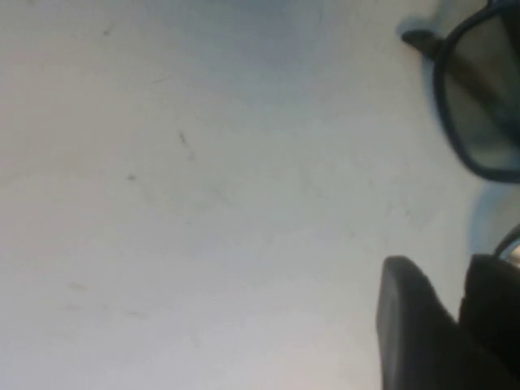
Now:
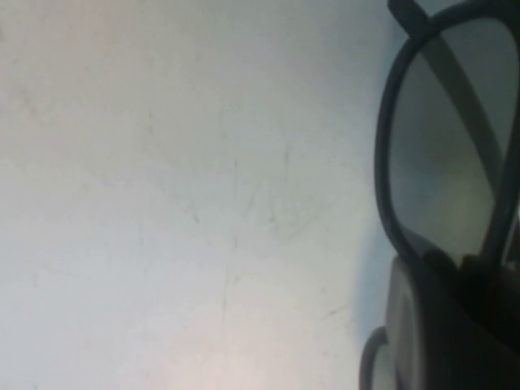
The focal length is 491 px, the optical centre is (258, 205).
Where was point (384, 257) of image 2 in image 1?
[493, 209]
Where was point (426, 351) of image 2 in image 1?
on the gripper
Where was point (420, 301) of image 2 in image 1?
on the gripper
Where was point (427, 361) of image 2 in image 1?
on the gripper
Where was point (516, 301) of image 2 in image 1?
on the gripper
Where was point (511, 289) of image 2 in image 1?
on the gripper
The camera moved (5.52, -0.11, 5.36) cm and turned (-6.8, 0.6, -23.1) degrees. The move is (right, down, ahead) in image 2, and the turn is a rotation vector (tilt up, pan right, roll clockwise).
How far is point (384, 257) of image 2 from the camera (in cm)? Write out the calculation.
Same point in image 1: (493, 209)
Lens distortion: small
With the camera's turn undone = (493, 209) rotated by (6.8, -0.6, 23.1) degrees = (477, 243)
Disparity in x = 477 - 384 = 93 px
Pixels from centre = 477 - 258 = 219 px
Depth = (focal length · move right - pixels from centre · move ahead) / disparity = (491 · 5.52 - 219 · 5.36) / 93 = (2710.32 - 1173.84) / 93 = 1536.48 / 93 = 16.5 cm
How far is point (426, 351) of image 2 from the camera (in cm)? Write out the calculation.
Same point in image 1: it moves with the camera, so can't triangulate
Estimated depth ≈ 7.1 cm
